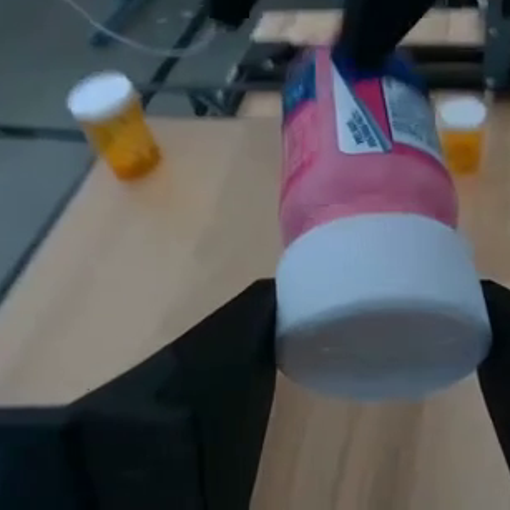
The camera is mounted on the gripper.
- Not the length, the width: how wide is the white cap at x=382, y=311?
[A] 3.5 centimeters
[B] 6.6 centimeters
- A
